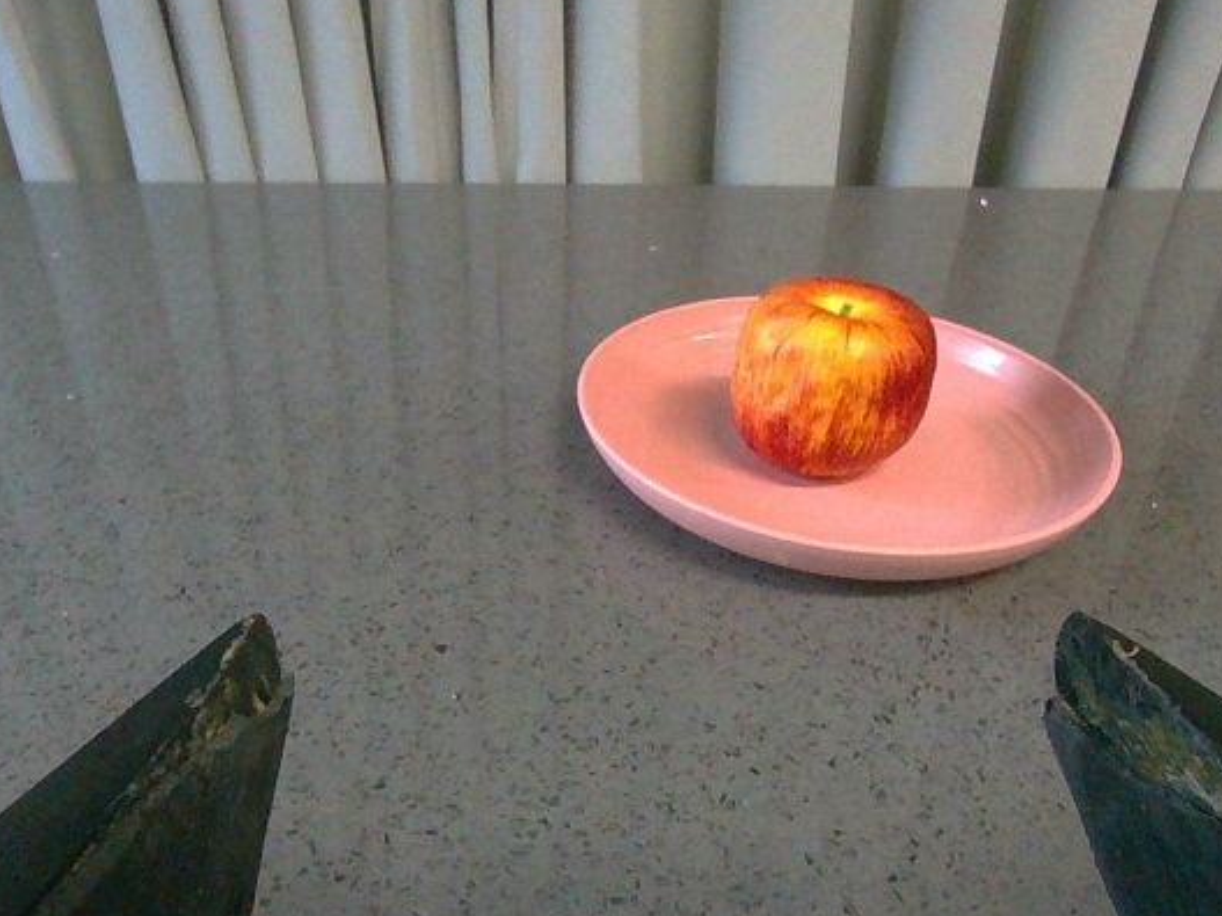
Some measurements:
<question>From this photo, how wide is the apple?</question>
<answer>Roughly 6.6 centimetres</answer>
<question>From the camera, how far is the apple?</question>
<answer>Roughly 30.3 centimetres</answer>
<question>What's the distance from my viewpoint to the plate?</question>
<answer>Roughly 34.8 centimetres</answer>
